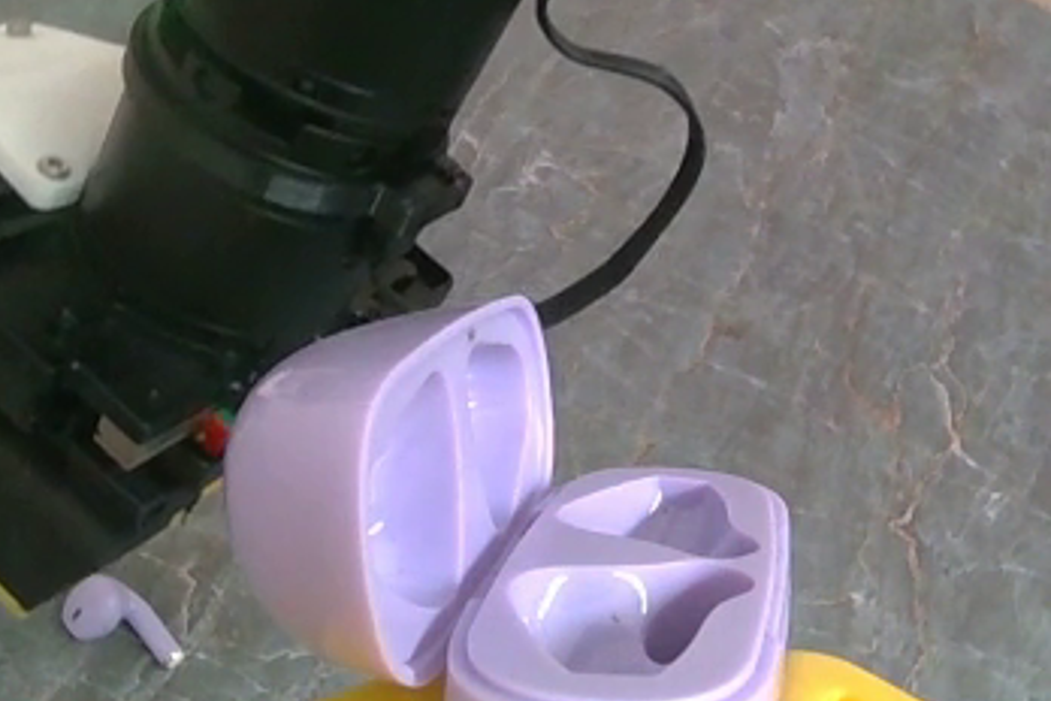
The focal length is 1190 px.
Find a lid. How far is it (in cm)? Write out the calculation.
Pixel: (385, 454)
Opposite edges: (288, 633), (473, 310)
Apparent size = √((473 − 288)² + (633 − 310)²) = 372 px
Actual size ≈ 2.4 cm
Distance = focal length × actual size ÷ apparent size = 1190 × 2.4 ÷ 372 = 7.7 cm
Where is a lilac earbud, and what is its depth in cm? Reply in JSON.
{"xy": [116, 611], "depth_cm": 30.7}
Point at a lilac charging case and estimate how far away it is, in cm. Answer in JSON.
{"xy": [599, 617], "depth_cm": 7.5}
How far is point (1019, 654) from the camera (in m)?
0.378
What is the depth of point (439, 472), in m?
0.079
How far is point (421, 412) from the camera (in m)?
0.077
